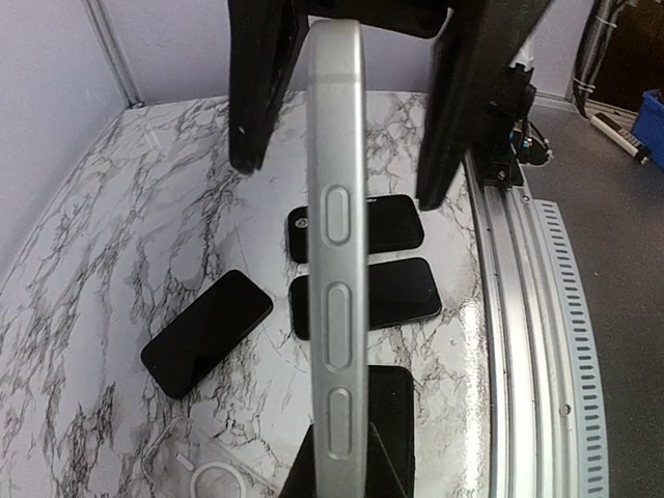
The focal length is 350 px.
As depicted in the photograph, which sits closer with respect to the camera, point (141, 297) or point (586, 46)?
point (141, 297)

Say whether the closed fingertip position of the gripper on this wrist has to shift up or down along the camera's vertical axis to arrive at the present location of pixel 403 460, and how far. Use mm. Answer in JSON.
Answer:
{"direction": "down", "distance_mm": 119}

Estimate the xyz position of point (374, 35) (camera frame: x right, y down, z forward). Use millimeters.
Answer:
(66, -413, 566)

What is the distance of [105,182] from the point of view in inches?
19.90

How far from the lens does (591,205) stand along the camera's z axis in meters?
0.414

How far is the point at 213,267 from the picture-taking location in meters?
0.389

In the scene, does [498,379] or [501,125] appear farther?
[501,125]

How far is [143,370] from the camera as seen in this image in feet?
1.045

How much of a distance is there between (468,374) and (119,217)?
0.502 meters

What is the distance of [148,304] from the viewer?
364 millimetres

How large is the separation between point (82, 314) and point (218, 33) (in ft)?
1.902

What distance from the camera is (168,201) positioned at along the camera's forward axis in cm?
45.8

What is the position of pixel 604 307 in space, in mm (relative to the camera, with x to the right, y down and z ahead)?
(310, 60, 325)

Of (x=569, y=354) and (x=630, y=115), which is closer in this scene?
(x=569, y=354)

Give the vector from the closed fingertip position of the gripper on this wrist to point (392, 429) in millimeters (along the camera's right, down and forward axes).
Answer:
(46, 96, 182)

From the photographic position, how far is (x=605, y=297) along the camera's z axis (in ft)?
1.092

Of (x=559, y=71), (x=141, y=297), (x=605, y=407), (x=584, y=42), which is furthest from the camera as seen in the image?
(x=559, y=71)

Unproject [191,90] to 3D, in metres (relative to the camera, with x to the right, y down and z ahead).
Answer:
(-0.341, -0.384, 0.703)

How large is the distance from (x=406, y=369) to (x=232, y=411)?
6.50 inches

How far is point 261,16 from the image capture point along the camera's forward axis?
2.74 inches

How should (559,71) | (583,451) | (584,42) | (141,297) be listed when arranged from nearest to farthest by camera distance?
(583,451)
(141,297)
(584,42)
(559,71)

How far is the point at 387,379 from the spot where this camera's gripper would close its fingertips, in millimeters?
221

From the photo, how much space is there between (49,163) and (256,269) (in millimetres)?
516

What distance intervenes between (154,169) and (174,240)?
0.176 meters

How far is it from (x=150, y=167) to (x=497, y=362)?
0.566 m

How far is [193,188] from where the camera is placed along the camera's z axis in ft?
1.539

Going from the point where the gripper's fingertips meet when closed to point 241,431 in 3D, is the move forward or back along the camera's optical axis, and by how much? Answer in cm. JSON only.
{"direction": "forward", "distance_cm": 19.1}
